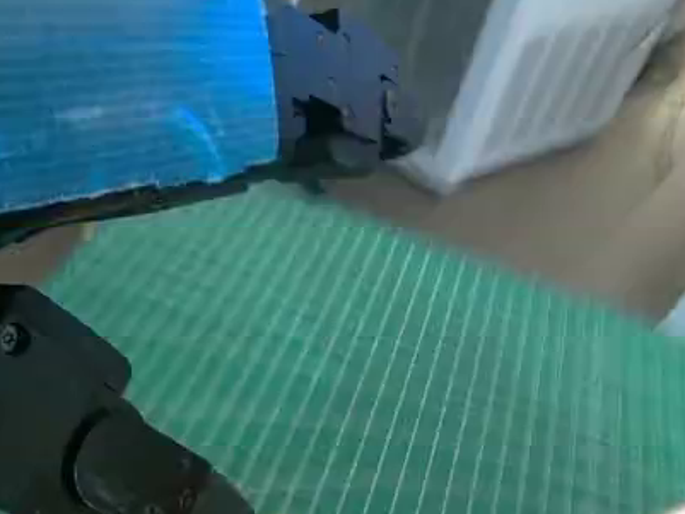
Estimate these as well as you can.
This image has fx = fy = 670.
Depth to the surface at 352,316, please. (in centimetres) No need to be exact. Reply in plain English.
Seen from the camera, the surface at 352,316 lies at a depth of 31 cm.

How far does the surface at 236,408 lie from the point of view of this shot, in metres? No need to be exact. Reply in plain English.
From the viewpoint of this photo, the surface at 236,408 is 0.26 m away.

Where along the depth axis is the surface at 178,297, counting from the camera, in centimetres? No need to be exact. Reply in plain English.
In this image, the depth of the surface at 178,297 is roughly 30 cm.

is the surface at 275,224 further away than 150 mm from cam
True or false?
true

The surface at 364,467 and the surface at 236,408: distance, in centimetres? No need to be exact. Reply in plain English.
As the crow flies, the surface at 364,467 to the surface at 236,408 is 6 cm.

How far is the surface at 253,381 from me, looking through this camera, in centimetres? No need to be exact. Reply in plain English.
The distance between the lens and the surface at 253,381 is 28 cm.

